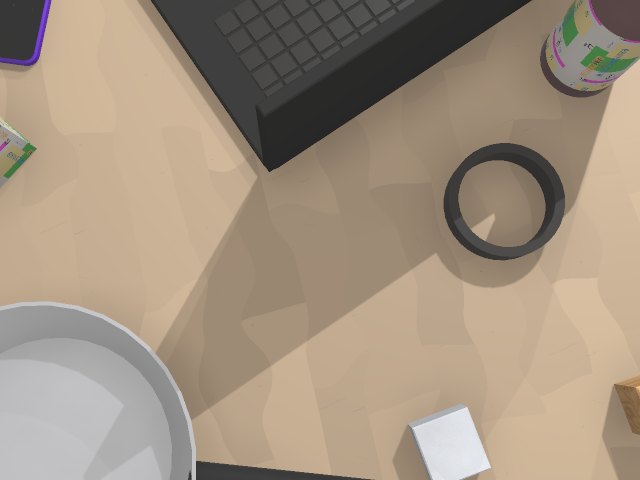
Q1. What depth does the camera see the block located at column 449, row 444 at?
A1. Around 49.5 centimetres.

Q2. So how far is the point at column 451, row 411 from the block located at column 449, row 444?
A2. 2.4 centimetres or so.

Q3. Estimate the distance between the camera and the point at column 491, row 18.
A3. It's about 52.2 centimetres away.

